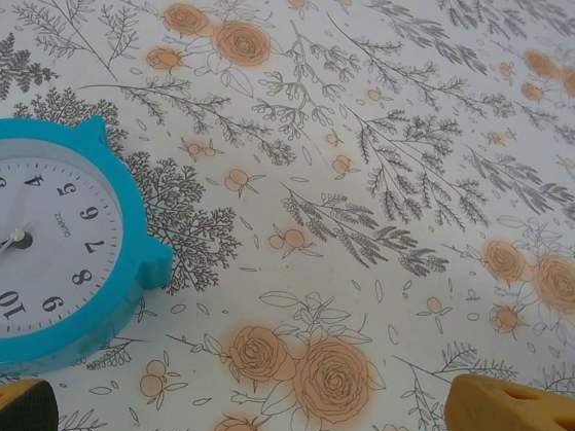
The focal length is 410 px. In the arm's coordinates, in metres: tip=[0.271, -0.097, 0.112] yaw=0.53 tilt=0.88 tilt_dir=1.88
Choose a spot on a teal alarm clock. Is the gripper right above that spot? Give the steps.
Teal alarm clock: pixel (38, 259)
Where the gripper would land: (193, 411)
Error right in the image ≈ -0.071 m
Error up in the image ≈ 0.058 m
Image right, in the arm's axes = (cos(yaw), sin(yaw)) = (cos(0.53), sin(0.53)) = (0.863, 0.506)
Image up, in the arm's axes = (-sin(yaw), cos(yaw)) = (-0.506, 0.863)
Move = error right · image right + error up · image up = -0.071 · (0.863, 0.506) + 0.058 · (-0.506, 0.863) = (-0.091, 0.014) m
Goal = tip + move = (0.271, -0.097) + (-0.091, 0.014) = (0.180, -0.083) m
Length of the move = √((-0.091)² + 0.014²) = 0.092 m
Lined up (within 0.02 m)? 0.092 ≥ 0.02, so no
